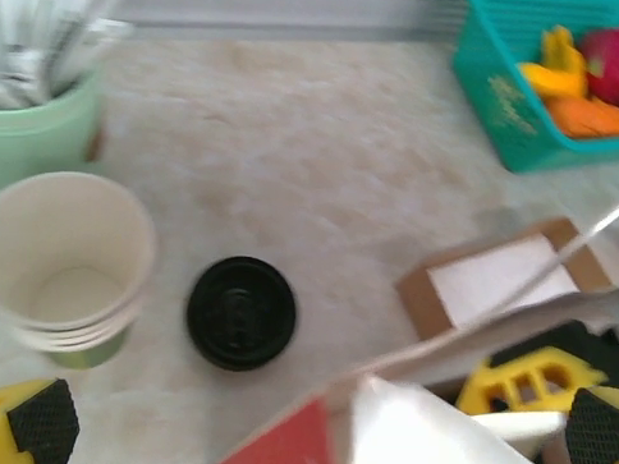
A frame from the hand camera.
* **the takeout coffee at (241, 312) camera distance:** 415mm.
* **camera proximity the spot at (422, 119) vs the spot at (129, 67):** The spot at (129, 67).
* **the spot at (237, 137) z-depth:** 523mm.
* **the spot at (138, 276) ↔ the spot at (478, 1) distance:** 536mm.
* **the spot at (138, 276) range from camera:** 265mm.
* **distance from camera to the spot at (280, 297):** 420mm.
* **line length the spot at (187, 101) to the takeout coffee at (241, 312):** 242mm.
